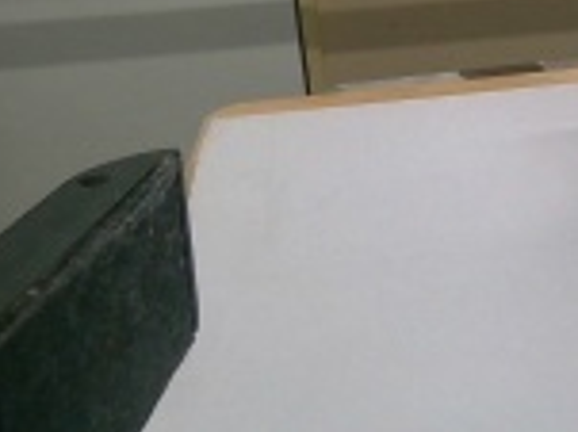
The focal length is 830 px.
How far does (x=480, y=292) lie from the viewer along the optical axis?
0.261m

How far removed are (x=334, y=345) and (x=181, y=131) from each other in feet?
4.064

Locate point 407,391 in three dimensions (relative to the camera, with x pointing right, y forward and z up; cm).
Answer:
(3.2, 22.3, -4.6)

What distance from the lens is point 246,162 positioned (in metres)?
0.387

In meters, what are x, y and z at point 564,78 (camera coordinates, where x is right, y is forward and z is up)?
(0.153, 0.443, 0.077)

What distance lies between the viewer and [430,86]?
1.500 ft

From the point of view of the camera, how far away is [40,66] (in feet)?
4.634

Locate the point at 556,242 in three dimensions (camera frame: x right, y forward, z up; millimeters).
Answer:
(93, 281, -10)

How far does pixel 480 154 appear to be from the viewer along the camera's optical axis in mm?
360

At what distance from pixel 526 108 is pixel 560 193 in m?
0.105

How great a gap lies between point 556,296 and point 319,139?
17.8 cm

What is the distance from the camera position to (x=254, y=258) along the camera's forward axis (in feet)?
0.993

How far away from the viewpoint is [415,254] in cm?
28.9

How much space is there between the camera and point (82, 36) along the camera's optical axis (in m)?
1.391

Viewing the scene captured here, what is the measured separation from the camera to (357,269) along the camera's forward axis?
11.19 inches

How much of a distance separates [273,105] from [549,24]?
3.643ft

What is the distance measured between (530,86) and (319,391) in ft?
0.878

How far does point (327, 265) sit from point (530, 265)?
0.227 feet
